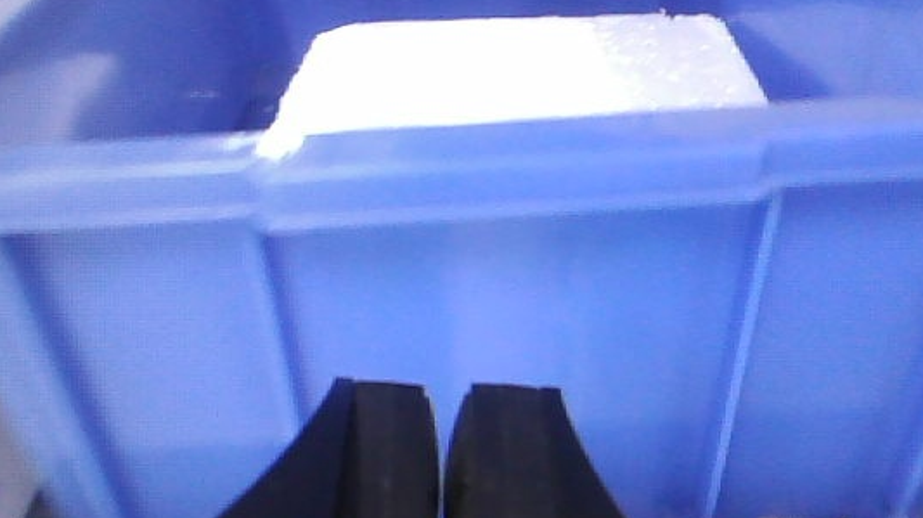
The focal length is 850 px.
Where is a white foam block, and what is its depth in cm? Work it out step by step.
Pixel: (529, 68)
Edges: (281, 97), (735, 44)
Size in pixels = sqrt((735 - 281)^2 + (97 - 44)^2) = 457 px
True size: about 24.8 cm
Distance from the camera = focal length * true size / size in pixels = 850 * 24.8 / 457 = 46.1 cm
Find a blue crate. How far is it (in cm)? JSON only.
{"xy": [494, 295], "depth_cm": 24.4}
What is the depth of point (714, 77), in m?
0.440
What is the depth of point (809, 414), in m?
0.277
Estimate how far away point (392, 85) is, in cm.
45.6
